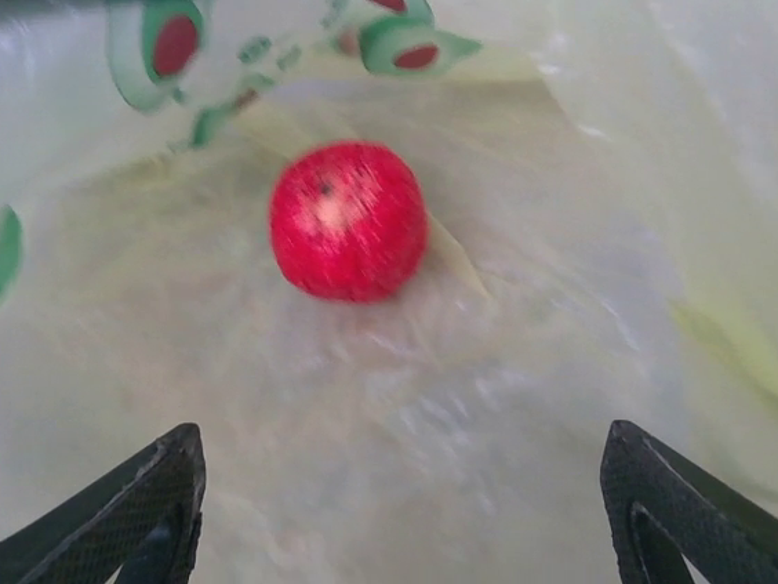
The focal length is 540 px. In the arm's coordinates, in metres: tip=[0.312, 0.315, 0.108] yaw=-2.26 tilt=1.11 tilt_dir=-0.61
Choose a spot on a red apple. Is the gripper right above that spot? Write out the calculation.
Red apple: at (349, 218)
Where the gripper would land: (454, 548)
Error right in the picture: about -0.026 m
Error up in the picture: about 0.096 m
Picture right, in the arm's axes = (cos(yaw), sin(yaw)) = (cos(-2.26), sin(-2.26)) = (-0.636, -0.772)
Picture up, in the arm's axes = (-sin(yaw), cos(yaw)) = (0.772, -0.636)
Move = error right * picture right + error up * picture up = -0.026 * (-0.636, -0.772) + 0.096 * (0.772, -0.636) = (0.091, -0.041) m
Goal = tip + move = (0.312, 0.315) + (0.091, -0.041) = (0.403, 0.274) m
Distance to move = sqrt(0.091^2 + (-0.041)^2) = 0.100 m
Lined up (within 0.02 m)? 0.100 >= 0.02, so no
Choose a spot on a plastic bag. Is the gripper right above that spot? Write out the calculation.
Plastic bag: at (410, 439)
Where the gripper would land: (454, 548)
Error right in the picture: about -0.014 m
Error up in the picture: about 0.036 m
Picture right, in the arm's axes = (cos(yaw), sin(yaw)) = (cos(-2.26), sin(-2.26)) = (-0.636, -0.772)
Picture up, in the arm's axes = (-sin(yaw), cos(yaw)) = (0.772, -0.636)
Move = error right * picture right + error up * picture up = -0.014 * (-0.636, -0.772) + 0.036 * (0.772, -0.636) = (0.037, -0.012) m
Goal = tip + move = (0.312, 0.315) + (0.037, -0.012) = (0.349, 0.303) m
Distance to move = sqrt(0.037^2 + (-0.012)^2) = 0.039 m
Lined up (within 0.02 m)? 0.039 >= 0.02, so no
